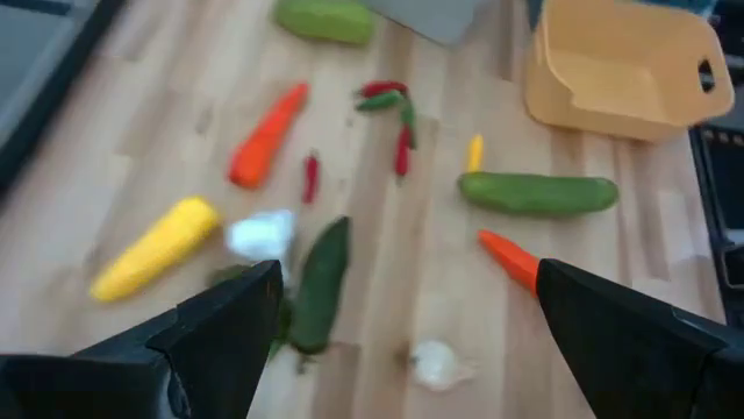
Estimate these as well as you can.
Relative to the green cucumber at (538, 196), does the gripper go away from or toward it when sliding slightly left in the camera's view? -> away from
To set a block down between the green cucumber and the orange carrot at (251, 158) in the image, which side of the orange carrot should it go on, left or right? -> right
Hit the orange carrot sideways toward the farthest side edge of the frame. Which way is that, right or left? -> right
